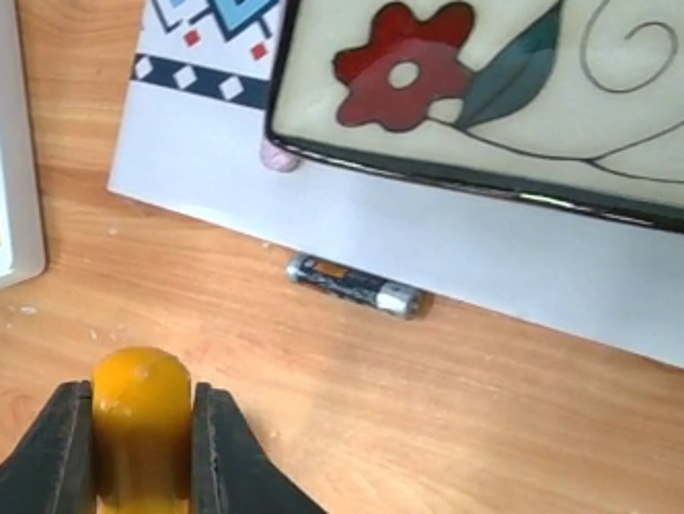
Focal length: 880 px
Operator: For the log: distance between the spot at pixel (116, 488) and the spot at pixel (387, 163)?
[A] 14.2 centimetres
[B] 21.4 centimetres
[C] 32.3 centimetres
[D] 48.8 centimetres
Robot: [A] 14.2 centimetres
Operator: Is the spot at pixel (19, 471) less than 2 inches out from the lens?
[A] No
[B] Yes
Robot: [A] No
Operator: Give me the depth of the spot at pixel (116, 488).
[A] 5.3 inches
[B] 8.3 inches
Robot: [A] 5.3 inches
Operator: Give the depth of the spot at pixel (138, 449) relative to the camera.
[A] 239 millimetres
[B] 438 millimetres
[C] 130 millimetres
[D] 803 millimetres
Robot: [C] 130 millimetres
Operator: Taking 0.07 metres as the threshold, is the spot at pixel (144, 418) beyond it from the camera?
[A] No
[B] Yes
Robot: [B] Yes
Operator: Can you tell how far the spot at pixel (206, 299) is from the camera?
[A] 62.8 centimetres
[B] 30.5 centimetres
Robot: [B] 30.5 centimetres
